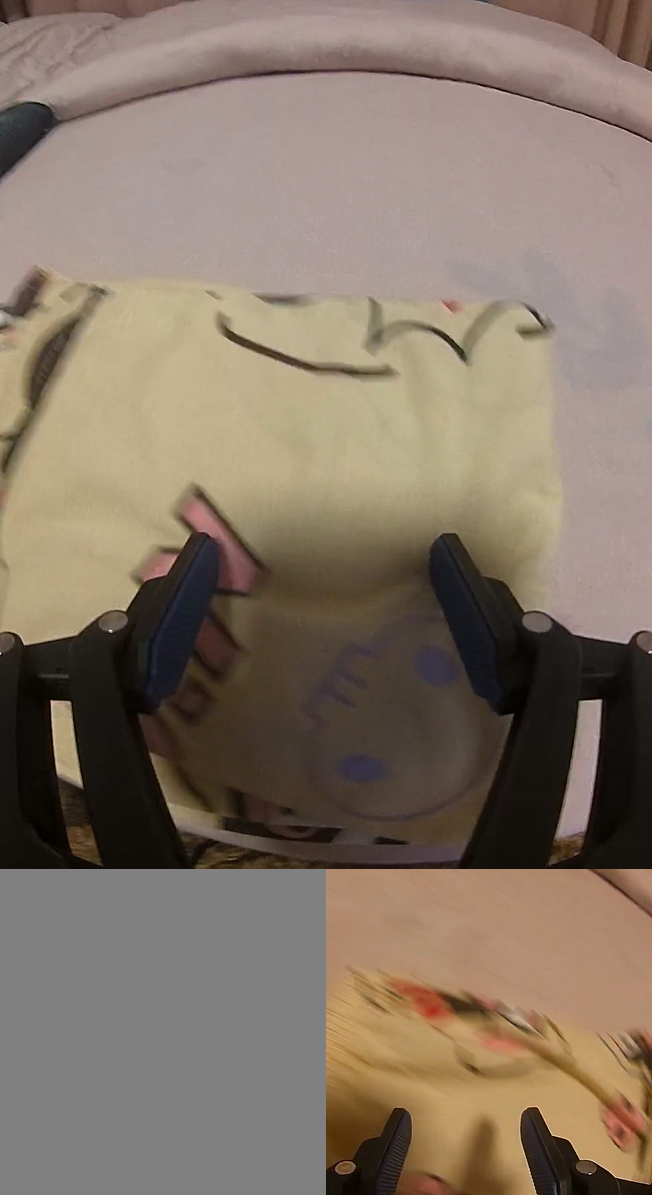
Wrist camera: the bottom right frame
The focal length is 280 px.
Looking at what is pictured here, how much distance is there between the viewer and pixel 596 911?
0.358 m

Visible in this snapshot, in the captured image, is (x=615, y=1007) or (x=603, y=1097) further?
(x=615, y=1007)

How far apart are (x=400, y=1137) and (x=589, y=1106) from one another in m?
0.137

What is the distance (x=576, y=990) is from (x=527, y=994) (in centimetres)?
5.7

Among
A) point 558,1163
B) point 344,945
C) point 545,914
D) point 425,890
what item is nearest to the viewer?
point 558,1163

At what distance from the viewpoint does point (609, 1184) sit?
6.5 cm

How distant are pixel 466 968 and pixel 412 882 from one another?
0.378 ft

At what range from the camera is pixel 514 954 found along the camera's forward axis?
221 mm

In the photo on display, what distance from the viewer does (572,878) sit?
392mm

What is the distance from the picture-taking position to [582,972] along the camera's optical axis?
0.252 meters

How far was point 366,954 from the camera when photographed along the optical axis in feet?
0.545

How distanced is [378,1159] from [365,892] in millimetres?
210

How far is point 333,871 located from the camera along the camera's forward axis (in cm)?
19.7

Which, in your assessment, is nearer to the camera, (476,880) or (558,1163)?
(558,1163)

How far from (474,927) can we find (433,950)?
0.051m

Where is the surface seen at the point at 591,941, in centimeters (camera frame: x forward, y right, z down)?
(29.9, 12.0, -10.5)

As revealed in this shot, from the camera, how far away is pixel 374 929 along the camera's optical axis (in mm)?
180

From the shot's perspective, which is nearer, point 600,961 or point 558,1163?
point 558,1163

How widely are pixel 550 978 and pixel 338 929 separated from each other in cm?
16.9

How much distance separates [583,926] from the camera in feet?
1.017

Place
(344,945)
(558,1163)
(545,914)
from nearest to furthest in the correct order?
1. (558,1163)
2. (344,945)
3. (545,914)

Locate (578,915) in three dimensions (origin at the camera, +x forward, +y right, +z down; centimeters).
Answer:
(32.0, 11.5, -14.7)

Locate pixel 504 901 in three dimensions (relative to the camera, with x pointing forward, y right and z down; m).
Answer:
(0.262, 0.017, -0.132)
